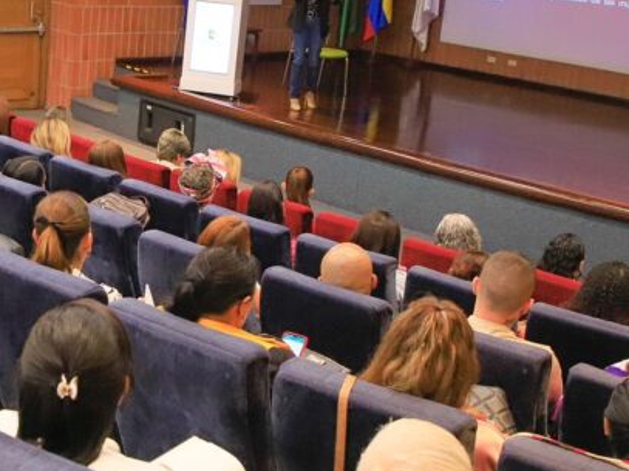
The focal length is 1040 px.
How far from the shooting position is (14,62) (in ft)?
32.7

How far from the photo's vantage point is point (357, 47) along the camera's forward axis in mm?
13368

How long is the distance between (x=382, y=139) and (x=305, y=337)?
16.0ft

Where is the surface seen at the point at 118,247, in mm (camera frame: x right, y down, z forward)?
(-770, 49, 4010)

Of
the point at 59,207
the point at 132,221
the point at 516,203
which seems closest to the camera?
the point at 59,207

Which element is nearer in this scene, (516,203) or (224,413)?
(224,413)

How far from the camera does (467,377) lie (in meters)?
2.65

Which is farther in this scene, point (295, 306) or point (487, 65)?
point (487, 65)

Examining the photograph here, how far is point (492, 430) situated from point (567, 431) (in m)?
0.67

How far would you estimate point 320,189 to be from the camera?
8256 millimetres

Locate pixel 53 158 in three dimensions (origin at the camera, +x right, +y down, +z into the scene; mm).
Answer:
(-1276, -377, 4952)

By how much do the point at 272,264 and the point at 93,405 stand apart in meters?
2.57

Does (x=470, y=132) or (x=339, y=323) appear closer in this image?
(x=339, y=323)

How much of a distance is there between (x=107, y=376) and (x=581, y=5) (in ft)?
33.1

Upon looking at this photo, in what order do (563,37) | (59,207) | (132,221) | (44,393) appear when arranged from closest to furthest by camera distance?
(44,393)
(59,207)
(132,221)
(563,37)

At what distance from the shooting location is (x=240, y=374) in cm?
251

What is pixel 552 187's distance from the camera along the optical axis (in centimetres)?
726

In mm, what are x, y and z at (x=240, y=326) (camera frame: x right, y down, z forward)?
(-226, 272, 3112)

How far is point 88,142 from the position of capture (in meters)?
6.19

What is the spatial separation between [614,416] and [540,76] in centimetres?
962

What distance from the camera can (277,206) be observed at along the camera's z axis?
4.91m

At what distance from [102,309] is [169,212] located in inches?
99.2

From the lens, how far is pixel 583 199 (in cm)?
707
